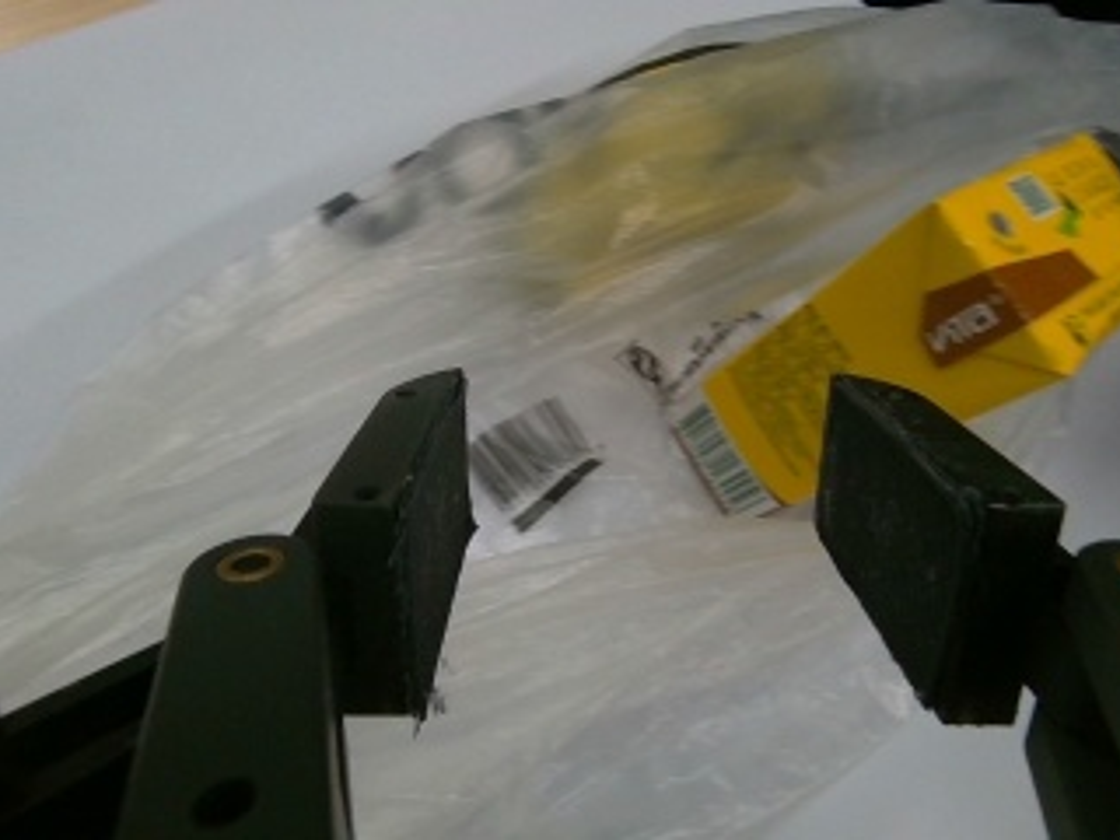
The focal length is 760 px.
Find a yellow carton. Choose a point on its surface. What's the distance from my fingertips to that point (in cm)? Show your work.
Where the fingertips would meet: at (638, 433), depth ≈ 11.2 cm
Yellow carton: at (971, 313), depth ≈ 13.9 cm
Forward = object depth − fingertip depth = 13.9 − 11.2 = 2.7 cm
Right of the fingertips ≈ 6.4 cm
Down from the fingertips ≈ -2.2 cm
Distance = √(forward² + right² + down²) = √(2.7² + 6.4² + (-2.2)²) = 7.3 cm
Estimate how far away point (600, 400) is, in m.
0.217
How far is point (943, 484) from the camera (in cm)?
7.5
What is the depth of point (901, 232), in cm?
14.3
